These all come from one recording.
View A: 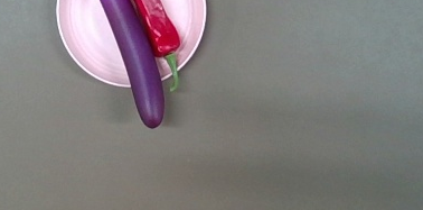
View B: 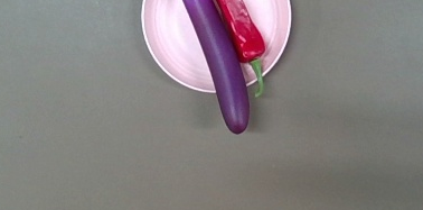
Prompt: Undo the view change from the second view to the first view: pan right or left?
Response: Left.

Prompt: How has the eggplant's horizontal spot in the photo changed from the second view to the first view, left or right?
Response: Left.

